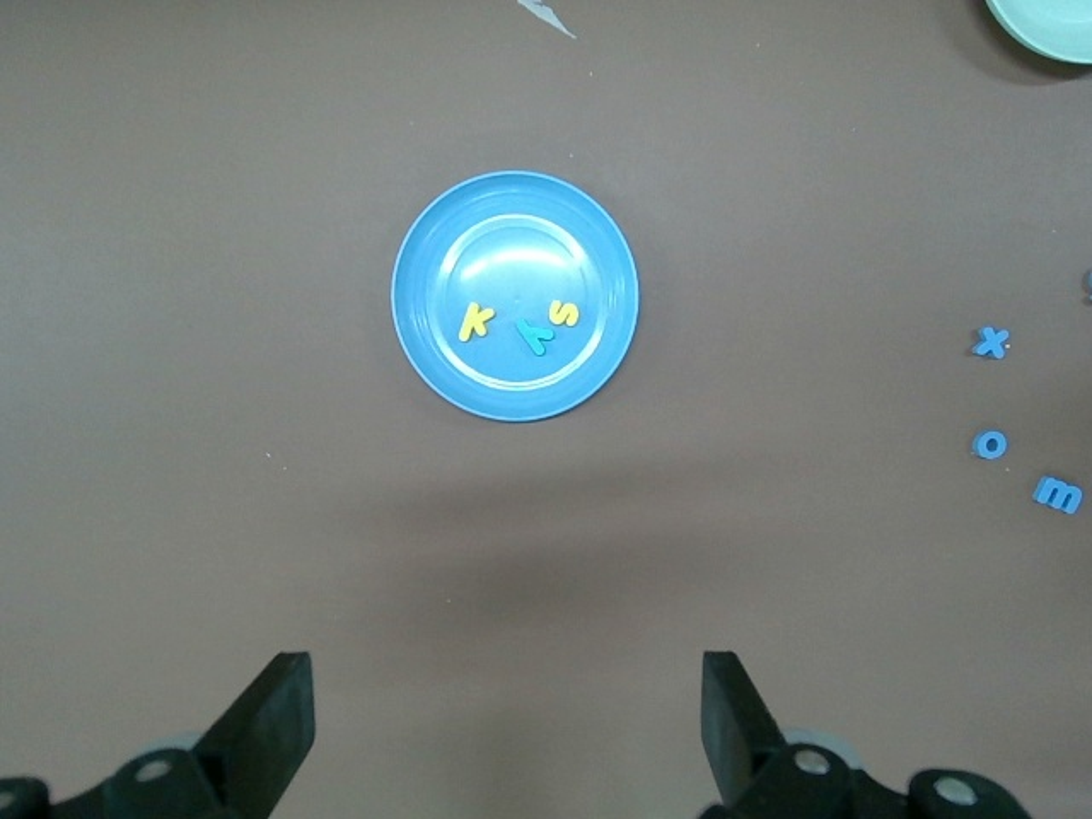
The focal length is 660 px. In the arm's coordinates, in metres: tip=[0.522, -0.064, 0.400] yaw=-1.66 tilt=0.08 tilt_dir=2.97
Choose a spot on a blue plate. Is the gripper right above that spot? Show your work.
Blue plate: at (514, 289)
Spot straight below the gripper: (541, 416)
Offset right in the picture ≈ -0.020 m
Offset up in the picture ≈ 0.104 m
Picture right, in the arm's axes = (cos(yaw), sin(yaw)) = (cos(-1.66), sin(-1.66)) = (-0.089, -0.996)
Picture up, in the arm's axes = (-sin(yaw), cos(yaw)) = (0.996, -0.089)
Move = offset right × picture right + offset up × picture up = -0.020 × (-0.089, -0.996) + 0.104 × (0.996, -0.089) = (0.105, 0.011) m
Goal = tip + move = (0.522, -0.064) + (0.105, 0.011) = (0.627, -0.053) m
Length of the move = √(0.105² + 0.011²) = 0.106 m
Lined up (within 0.02 m)? 0.106 ≥ 0.02, so no
